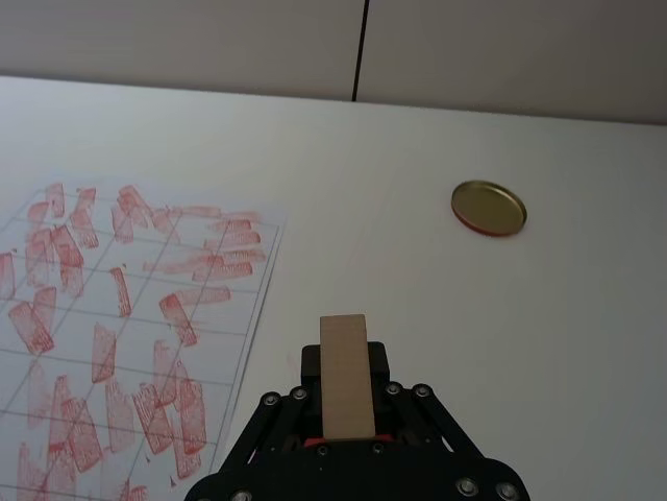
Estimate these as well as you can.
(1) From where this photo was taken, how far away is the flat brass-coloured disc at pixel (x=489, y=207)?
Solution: About 35.3 centimetres
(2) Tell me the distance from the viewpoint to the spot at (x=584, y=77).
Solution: About 44.0 centimetres
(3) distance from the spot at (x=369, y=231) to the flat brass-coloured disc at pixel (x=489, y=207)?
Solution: About 11.1 centimetres
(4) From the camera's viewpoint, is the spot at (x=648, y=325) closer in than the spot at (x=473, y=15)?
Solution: Yes
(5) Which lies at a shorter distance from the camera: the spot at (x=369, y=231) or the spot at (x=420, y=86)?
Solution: The spot at (x=369, y=231)
